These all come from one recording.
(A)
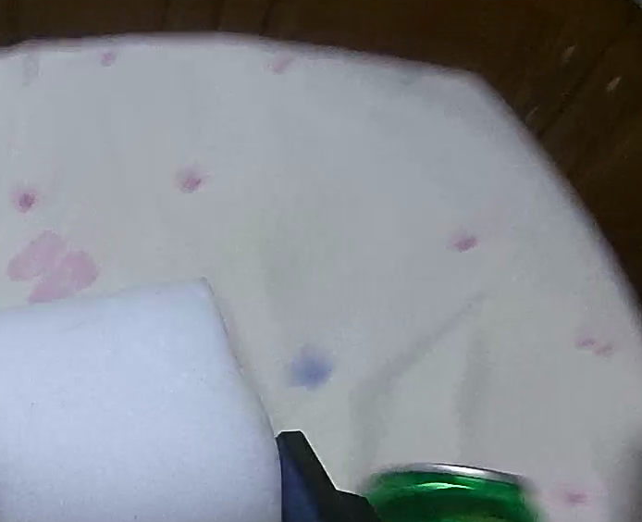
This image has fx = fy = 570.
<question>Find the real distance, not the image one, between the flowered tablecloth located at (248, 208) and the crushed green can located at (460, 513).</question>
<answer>5 inches</answer>
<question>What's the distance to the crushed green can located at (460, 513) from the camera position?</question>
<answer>5 inches</answer>
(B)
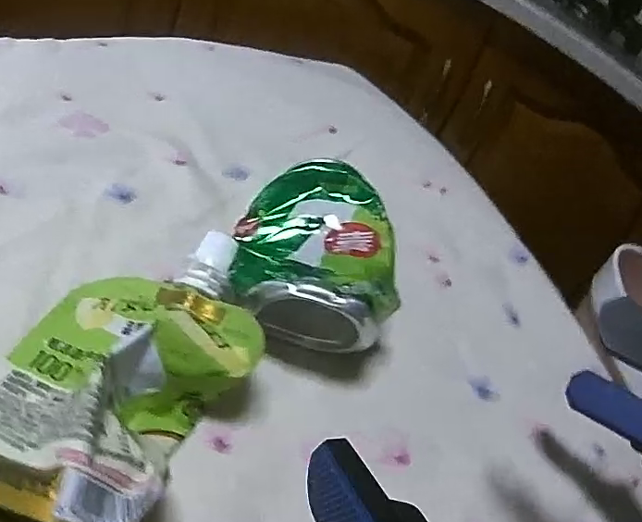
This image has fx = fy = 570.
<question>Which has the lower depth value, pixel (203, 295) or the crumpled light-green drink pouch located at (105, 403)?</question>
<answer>the crumpled light-green drink pouch located at (105, 403)</answer>
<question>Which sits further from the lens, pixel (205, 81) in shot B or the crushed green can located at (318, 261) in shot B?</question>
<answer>pixel (205, 81) in shot B</answer>
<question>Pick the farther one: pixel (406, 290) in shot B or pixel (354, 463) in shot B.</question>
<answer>pixel (406, 290) in shot B</answer>
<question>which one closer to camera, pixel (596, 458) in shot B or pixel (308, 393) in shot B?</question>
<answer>pixel (308, 393) in shot B</answer>
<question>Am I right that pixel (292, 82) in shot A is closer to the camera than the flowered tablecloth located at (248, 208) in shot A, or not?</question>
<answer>no</answer>
